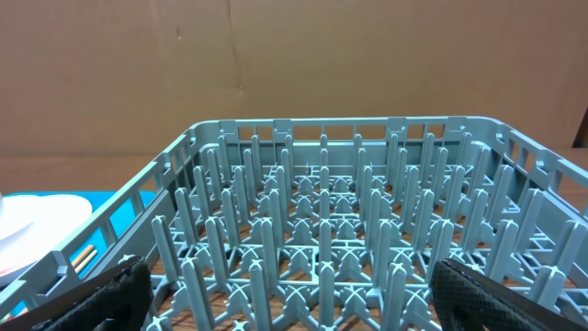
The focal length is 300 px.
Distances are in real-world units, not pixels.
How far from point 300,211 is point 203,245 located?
134 mm

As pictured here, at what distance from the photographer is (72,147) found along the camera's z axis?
2.202 feet

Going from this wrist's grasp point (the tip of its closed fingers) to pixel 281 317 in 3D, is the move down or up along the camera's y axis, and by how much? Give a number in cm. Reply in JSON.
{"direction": "down", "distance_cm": 10.1}

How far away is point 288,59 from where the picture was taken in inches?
21.71

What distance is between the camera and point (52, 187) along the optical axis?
1.789 feet

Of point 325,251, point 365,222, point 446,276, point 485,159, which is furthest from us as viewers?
point 485,159

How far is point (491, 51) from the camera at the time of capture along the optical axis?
1.712 ft

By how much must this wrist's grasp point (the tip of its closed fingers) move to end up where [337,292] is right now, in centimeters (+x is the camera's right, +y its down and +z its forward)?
(4.3, 8.3, 17.8)

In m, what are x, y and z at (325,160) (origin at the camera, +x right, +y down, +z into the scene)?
(0.055, -0.006, 0.477)

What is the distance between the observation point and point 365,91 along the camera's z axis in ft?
1.86

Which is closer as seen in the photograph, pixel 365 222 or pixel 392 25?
pixel 365 222

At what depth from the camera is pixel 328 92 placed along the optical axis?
57.3cm

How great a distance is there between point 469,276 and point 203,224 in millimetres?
360

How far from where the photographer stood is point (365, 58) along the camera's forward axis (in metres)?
0.54

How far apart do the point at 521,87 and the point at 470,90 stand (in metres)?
0.09

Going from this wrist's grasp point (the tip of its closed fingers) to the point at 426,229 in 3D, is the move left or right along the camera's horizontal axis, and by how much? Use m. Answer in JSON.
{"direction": "right", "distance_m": 0.144}

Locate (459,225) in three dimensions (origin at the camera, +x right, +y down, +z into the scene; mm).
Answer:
(216, 79, 379)

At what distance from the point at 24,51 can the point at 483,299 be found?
2.648 feet

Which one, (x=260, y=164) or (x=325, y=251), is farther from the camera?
(x=260, y=164)

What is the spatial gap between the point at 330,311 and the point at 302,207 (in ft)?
0.59

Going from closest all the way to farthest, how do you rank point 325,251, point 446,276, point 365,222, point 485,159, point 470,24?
1. point 446,276
2. point 325,251
3. point 365,222
4. point 485,159
5. point 470,24

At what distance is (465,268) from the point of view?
0.270ft

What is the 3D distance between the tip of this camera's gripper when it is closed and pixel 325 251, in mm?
212

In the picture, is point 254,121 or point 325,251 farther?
point 254,121

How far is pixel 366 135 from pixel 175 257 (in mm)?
429

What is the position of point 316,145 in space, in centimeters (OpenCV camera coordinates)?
(4.3, -3.1, 50.6)

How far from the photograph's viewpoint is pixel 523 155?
0.38m
